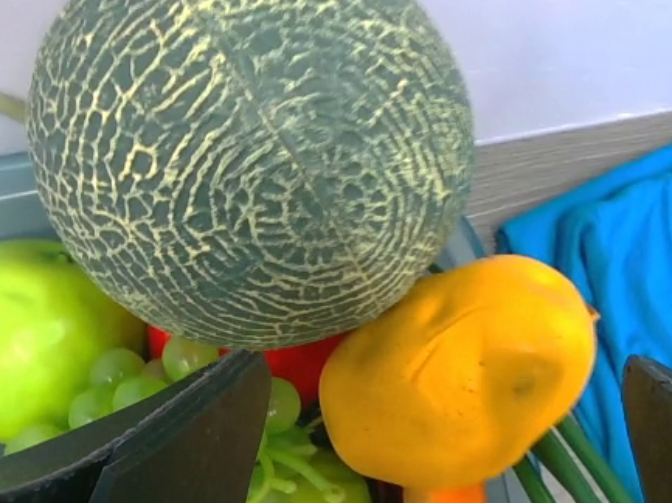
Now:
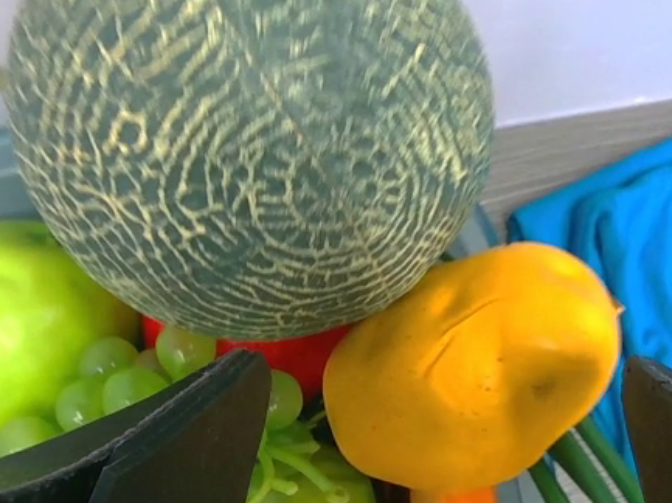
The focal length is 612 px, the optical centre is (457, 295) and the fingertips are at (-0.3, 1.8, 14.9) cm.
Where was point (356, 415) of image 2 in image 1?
[350, 418]
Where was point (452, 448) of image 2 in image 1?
[438, 446]
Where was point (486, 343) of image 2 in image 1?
[469, 349]
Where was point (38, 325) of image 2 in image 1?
[51, 338]
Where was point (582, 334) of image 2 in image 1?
[558, 338]
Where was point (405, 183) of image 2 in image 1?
[391, 203]
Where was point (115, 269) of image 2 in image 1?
[128, 284]
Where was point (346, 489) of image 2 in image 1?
[342, 488]
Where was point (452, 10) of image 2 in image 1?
[433, 45]
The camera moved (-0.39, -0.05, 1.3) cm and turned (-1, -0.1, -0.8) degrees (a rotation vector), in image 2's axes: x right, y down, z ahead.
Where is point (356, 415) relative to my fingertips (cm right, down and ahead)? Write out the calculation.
Match in image 1: (350, 418)
Lens distortion: small
Without the rotation = (350, 418) rotated by (1, 0.1, 0.8) degrees = (350, 405)
Disparity in y = 405 - 415 = -10 px
Pixels from centre = 405 - 295 = 110 px
Depth = (focal length * move down - pixels from centre * move ahead) / disparity = (612 * (-0.05) - 110 * 1.3) / (-10) = (-30.6 - 143) / (-10) = -173.6 / (-10) = 17.4 cm
Right of the camera = (x - centre x) * depth / focal length = (356 - 457) * 17.4 / 612 = -2.9 cm
Down from the camera = (y - centre y) * depth / focal length = (415 - 295) * 17.4 / 612 = 3.4 cm
From the fingertips = (right, down, depth) - fingertips = (-2.9, 3.4, 17.4) - (-0.3, 1.8, 14.9) = (-2.6, 1.6, 2.5) cm
Between the fingers? no
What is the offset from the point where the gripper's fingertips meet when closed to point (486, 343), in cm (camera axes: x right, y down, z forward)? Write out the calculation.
Match in image 1: (469, 349)
Lens distortion: small
Without the rotation = (469, 349) rotated by (1, 0.1, 0.8) degrees = (469, 338)
Disparity in x = 469 - 486 = -17 px
Pixels from centre = 469 - 457 = 12 px
Depth = (focal length * move right - pixels from centre * move ahead) / disparity = (612 * (-0.39) - 12 * 1.3) / (-17) = (-238.68 - 15.6) / (-17) = -254.28 / (-17) = 15.0 cm
Right of the camera = (x - centre x) * depth / focal length = (486 - 457) * 15.0 / 612 = 0.7 cm
Down from the camera = (y - centre y) * depth / focal length = (343 - 295) * 15.0 / 612 = 1.2 cm
From the fingertips = (right, down, depth) - fingertips = (0.7, 1.2, 15.0) - (-0.3, 1.8, 14.9) = (1.0, -0.6, 0.1) cm
Between the fingers? maybe
